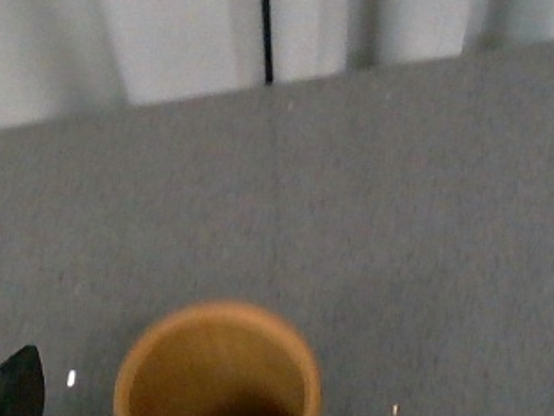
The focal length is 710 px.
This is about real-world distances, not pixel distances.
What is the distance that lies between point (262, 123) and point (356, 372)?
0.24 metres

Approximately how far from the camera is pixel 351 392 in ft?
1.35

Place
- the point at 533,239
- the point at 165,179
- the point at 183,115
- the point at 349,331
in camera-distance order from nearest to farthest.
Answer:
the point at 349,331 < the point at 533,239 < the point at 165,179 < the point at 183,115

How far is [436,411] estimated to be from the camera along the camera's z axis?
0.40 meters

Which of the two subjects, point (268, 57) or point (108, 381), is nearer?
point (108, 381)

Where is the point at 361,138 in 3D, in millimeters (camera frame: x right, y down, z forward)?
(67, -55, 561)

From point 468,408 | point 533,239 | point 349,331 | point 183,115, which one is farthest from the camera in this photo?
point 183,115

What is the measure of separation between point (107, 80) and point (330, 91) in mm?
195

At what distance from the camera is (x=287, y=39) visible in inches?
23.12

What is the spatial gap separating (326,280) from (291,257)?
31 millimetres

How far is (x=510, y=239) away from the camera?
1.589ft

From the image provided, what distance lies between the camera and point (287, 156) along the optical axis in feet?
1.81

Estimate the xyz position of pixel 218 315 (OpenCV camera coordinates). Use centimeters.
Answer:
(-2.5, 4.5, 29.7)

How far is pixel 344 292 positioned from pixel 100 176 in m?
0.22

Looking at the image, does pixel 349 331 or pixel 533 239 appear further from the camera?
pixel 533 239

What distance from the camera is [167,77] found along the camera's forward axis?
1.944 feet

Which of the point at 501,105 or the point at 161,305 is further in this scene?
the point at 501,105

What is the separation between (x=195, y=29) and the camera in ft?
1.83

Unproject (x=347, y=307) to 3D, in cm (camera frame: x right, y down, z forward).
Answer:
(4.5, 6.3, 45.3)

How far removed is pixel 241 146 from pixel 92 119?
0.13 meters

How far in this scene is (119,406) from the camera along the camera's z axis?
27.2 cm

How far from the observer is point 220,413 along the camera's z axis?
0.35 m

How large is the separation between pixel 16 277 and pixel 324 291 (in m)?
0.21
